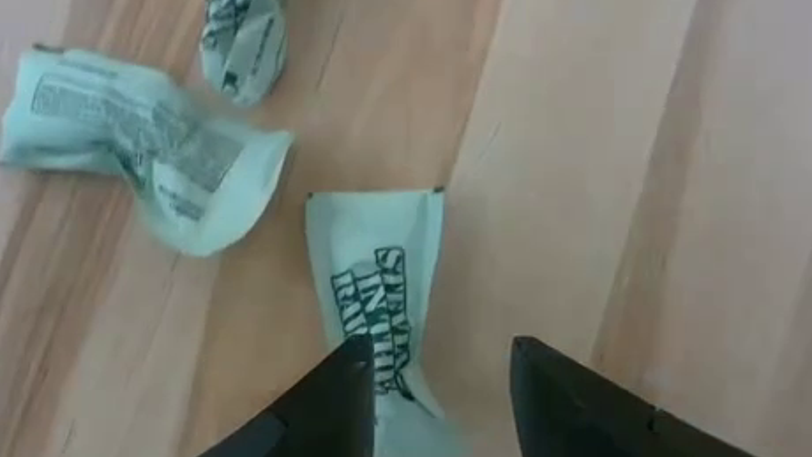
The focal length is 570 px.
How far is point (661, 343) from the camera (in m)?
0.13
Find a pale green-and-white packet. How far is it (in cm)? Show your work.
Pixel: (103, 117)
Edge pixels: (17, 87), (265, 207)
Size in the image = sqrt((265 - 17)**2 + (207 - 87)**2) = 276 px
True size ~ 5.5 cm
Depth = focal length * true size / size in the image = 570 * 5.5 / 276 = 11.4 cm
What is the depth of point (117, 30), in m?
0.12
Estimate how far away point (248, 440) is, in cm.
6.6
